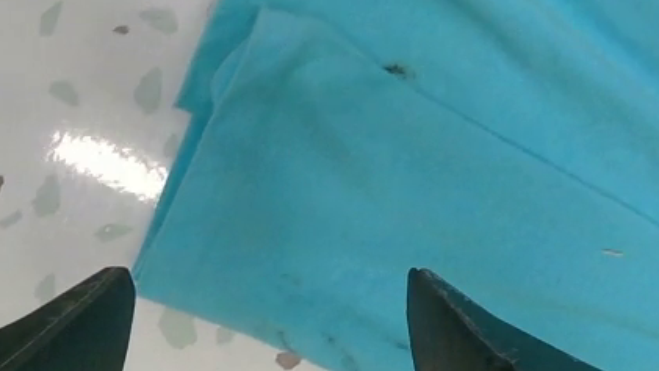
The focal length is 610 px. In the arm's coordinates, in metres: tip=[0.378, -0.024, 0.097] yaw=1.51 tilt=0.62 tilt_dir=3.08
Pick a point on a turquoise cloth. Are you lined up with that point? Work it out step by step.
Turquoise cloth: pixel (442, 83)
Where the gripper would land if lowered straight down: (277, 194)
Offset right in the picture ~ 0.061 m
Offset up in the picture ~ 0.042 m
Picture right, in the arm's axes = (cos(yaw), sin(yaw)) = (cos(1.51), sin(1.51)) = (0.061, 0.998)
Picture up, in the arm's axes = (-sin(yaw), cos(yaw)) = (-0.998, 0.061)
Move = offset right * picture right + offset up * picture up = 0.061 * (0.061, 0.998) + 0.042 * (-0.998, 0.061) = (-0.038, 0.063) m
New position = tip + move = (0.378, -0.024) + (-0.038, 0.063) = (0.340, 0.039) m
Distance to move = sqrt((-0.038)**2 + 0.063**2) = 0.074 m
Lined up (within 0.02 m)? 0.074 >= 0.02, so no
